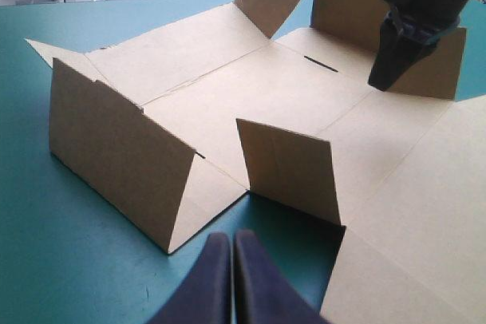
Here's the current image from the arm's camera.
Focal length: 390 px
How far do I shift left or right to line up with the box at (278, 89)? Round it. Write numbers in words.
Seven centimetres right
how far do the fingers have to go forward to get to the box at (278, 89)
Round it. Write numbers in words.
Forty-two centimetres
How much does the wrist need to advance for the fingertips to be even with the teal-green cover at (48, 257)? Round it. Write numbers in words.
Sixteen centimetres
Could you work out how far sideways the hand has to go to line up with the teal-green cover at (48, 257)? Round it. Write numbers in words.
Fourteen centimetres left
